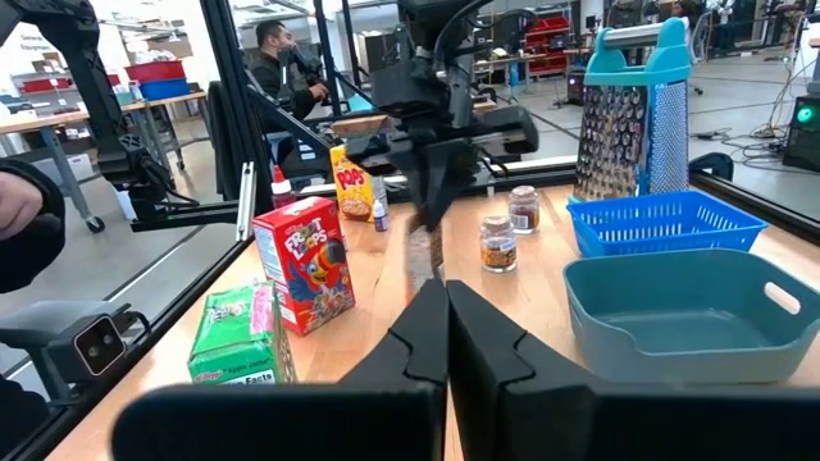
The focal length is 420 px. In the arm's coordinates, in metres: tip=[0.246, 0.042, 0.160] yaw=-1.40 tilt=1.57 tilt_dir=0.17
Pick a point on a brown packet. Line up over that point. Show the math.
Brown packet: pixel (423, 242)
Where the gripper would land: below the picture
Offset right in the picture: about -0.009 m
Offset up in the picture: about 0.248 m
Picture right, in the arm's axes = (cos(yaw), sin(yaw)) = (cos(-1.40), sin(-1.40)) = (0.170, -0.985)
Picture up, in the arm's axes = (-sin(yaw), cos(yaw)) = (0.985, 0.170)
Move = offset right * picture right + offset up * picture up = -0.009 * (0.170, -0.985) + 0.248 * (0.985, 0.170) = (0.243, 0.051) m
Goal = tip + move = (0.246, 0.042) + (0.243, 0.051) = (0.489, 0.093) m
Length of the move = sqrt(0.243^2 + 0.051^2) = 0.248 m
Lined up already (within 0.02 m)? 0.248 >= 0.02, so no
